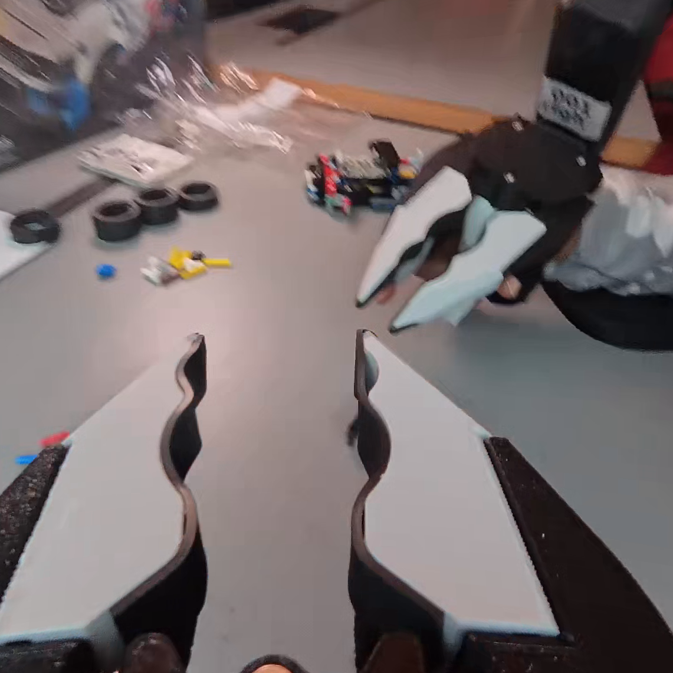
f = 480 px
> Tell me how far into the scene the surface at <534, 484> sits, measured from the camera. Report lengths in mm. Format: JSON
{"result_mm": 86}
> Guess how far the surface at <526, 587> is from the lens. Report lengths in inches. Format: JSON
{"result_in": 2.6}
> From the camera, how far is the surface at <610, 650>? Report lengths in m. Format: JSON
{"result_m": 0.059}
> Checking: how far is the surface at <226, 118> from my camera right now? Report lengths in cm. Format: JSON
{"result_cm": 60.3}
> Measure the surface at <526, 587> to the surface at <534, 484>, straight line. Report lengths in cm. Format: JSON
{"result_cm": 2.3}
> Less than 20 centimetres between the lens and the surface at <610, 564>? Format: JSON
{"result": true}
